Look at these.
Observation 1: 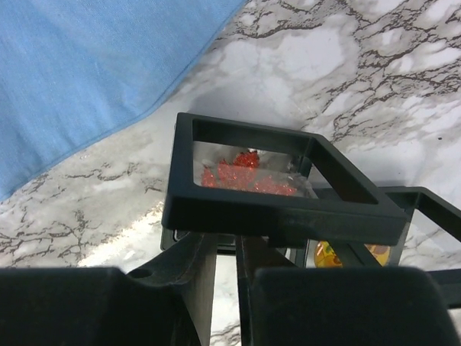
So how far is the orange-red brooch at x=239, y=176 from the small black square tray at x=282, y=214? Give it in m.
The estimated distance from the small black square tray at x=282, y=214 to the orange-red brooch at x=239, y=176 is 0.046 meters.
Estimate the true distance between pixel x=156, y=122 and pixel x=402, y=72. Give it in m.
Pixel x=156, y=122 and pixel x=402, y=72 are 0.126 meters apart.
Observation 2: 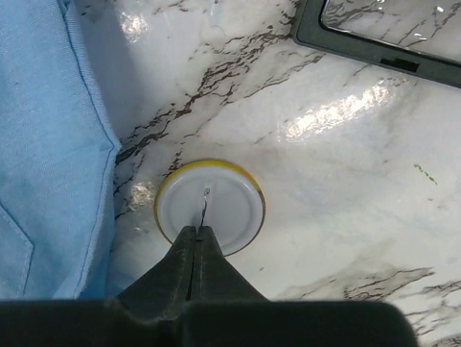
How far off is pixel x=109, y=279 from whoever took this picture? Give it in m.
The depth at pixel x=109, y=279 is 0.162 meters.
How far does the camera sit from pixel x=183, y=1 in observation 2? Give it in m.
Relative to the camera, pixel x=183, y=1 in observation 2 sits at a depth of 0.119 meters.
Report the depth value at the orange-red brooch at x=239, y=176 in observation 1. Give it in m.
The depth at the orange-red brooch at x=239, y=176 in observation 1 is 0.130 meters.
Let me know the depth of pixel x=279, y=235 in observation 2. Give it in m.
The image puts pixel x=279, y=235 in observation 2 at a depth of 0.155 meters.
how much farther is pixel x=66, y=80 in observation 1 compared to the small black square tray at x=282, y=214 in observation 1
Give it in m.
How much farther pixel x=66, y=80 in observation 1 is than the small black square tray at x=282, y=214 in observation 1 from the camera: 0.044 meters.
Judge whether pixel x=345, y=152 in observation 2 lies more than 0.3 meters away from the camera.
No.
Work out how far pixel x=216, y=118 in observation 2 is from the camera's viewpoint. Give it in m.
In camera coordinates, pixel x=216, y=118 in observation 2 has a depth of 0.134 meters.
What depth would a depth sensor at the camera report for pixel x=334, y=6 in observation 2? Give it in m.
The depth of pixel x=334, y=6 in observation 2 is 0.120 meters.
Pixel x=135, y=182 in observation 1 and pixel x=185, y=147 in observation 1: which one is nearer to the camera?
Depth-wise, of pixel x=135, y=182 in observation 1 and pixel x=185, y=147 in observation 1, the nearer is pixel x=185, y=147 in observation 1.
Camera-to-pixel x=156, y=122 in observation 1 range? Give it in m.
The distance from the camera to pixel x=156, y=122 in observation 1 is 0.143 meters.
